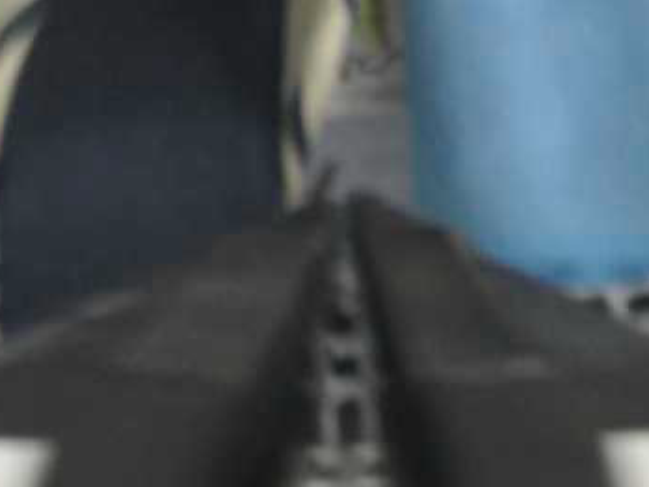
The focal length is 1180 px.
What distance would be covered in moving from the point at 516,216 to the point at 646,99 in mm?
47

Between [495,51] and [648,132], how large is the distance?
4.5cm

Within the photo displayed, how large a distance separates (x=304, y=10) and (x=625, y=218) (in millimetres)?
112

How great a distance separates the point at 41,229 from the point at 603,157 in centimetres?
16.0

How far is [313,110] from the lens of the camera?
0.346m

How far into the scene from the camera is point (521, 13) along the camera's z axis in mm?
313

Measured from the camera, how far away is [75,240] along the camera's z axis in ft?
1.117

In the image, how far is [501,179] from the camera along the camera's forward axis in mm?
305

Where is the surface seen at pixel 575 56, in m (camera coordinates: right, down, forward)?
(0.067, -0.050, 0.310)

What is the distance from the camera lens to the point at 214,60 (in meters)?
0.354

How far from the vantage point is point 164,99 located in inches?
13.78

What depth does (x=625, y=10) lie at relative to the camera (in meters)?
0.311

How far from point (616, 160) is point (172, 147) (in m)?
0.128

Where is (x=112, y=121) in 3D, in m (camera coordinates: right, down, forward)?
(-0.062, -0.036, 0.348)

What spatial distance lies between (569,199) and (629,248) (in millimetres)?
19

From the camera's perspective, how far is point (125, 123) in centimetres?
34.8

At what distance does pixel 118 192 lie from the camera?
0.343 m

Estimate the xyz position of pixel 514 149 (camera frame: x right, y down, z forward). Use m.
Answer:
(0.049, -0.024, 0.305)
